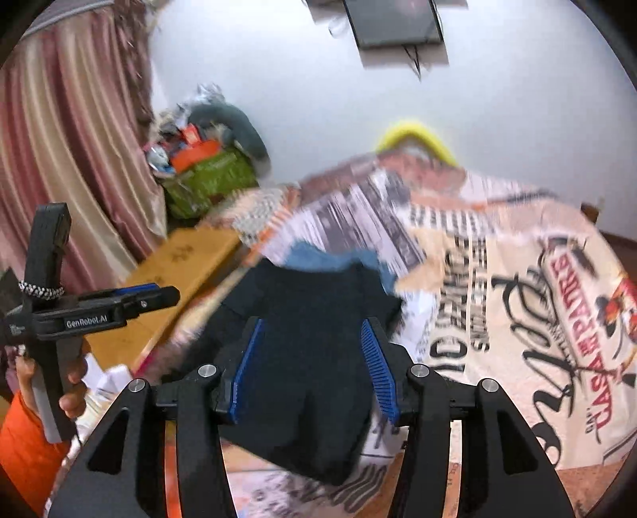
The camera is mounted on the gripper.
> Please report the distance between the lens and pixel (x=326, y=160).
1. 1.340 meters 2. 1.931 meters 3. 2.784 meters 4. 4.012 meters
1
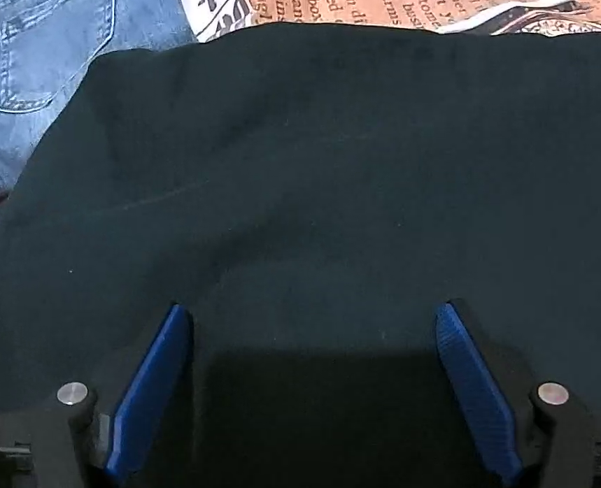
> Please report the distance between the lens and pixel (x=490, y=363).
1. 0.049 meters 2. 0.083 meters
2
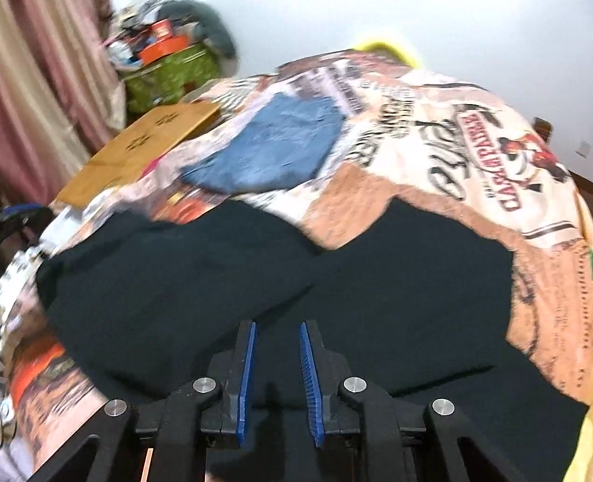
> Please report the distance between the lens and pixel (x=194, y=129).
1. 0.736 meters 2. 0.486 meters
1
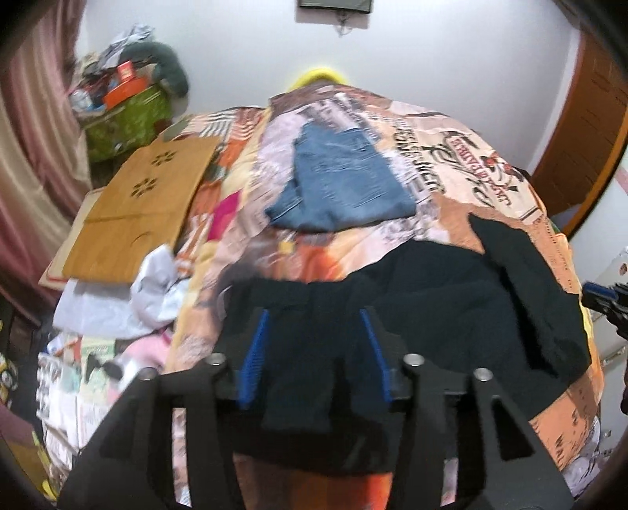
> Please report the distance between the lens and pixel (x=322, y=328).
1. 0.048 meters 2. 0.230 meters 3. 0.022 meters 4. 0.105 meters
2
